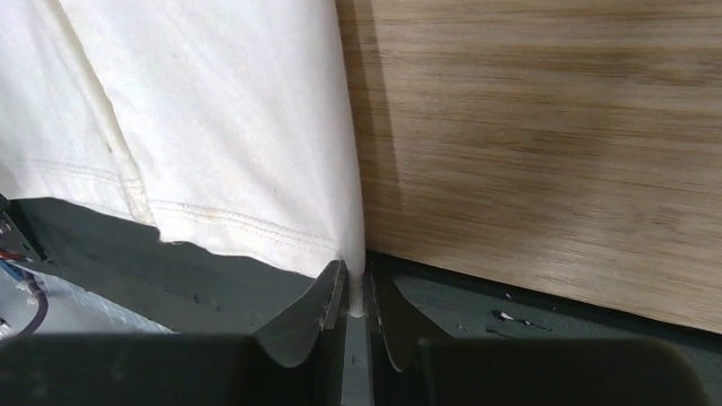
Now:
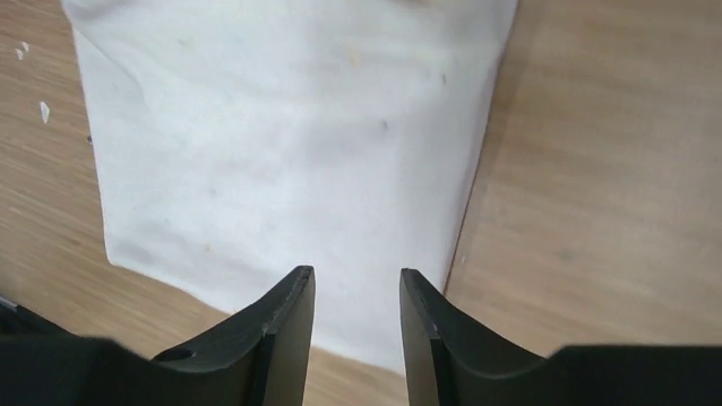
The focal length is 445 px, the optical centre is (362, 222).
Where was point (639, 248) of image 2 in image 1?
out of view
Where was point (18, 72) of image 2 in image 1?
out of view
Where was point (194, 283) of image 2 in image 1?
out of view
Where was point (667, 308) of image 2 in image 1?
out of view
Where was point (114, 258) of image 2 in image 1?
out of view
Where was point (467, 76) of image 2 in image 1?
out of view
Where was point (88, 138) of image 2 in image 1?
out of view
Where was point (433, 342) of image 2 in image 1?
on the gripper
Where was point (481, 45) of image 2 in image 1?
out of view
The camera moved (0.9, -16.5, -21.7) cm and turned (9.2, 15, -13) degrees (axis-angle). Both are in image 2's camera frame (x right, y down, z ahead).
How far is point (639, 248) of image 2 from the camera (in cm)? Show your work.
In image 1: out of view, so can't triangulate
Depth ≈ 20.1 cm
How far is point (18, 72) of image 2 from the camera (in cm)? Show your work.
In image 1: out of view, so can't triangulate
Depth ≈ 32.1 cm
